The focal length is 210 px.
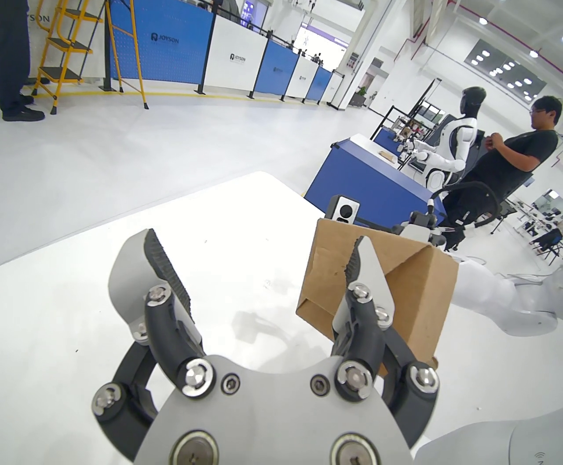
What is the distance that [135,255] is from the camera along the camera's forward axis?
8.1 cm

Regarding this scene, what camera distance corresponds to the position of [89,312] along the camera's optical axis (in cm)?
29.6

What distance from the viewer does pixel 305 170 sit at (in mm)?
2703

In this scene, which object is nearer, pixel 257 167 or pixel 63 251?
pixel 63 251

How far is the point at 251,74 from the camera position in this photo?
3725 mm

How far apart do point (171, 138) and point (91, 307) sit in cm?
214.7

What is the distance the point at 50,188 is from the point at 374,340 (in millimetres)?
1767

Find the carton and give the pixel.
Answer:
(408, 286)

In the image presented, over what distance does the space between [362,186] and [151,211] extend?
92.3 centimetres

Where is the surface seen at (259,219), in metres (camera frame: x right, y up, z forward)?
(-0.042, 0.054, 0.600)

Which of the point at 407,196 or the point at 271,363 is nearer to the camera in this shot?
the point at 271,363

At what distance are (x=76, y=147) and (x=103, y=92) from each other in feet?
4.001

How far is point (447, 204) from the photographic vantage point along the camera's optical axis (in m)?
2.051

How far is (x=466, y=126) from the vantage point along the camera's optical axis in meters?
1.677

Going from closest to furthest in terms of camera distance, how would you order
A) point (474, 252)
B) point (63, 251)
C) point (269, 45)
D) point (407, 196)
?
1. point (63, 251)
2. point (407, 196)
3. point (474, 252)
4. point (269, 45)

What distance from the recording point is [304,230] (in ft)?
2.114

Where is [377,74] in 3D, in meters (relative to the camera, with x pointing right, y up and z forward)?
(3.002, 4.771, 5.864)

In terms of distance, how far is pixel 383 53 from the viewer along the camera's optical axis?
558.7 centimetres
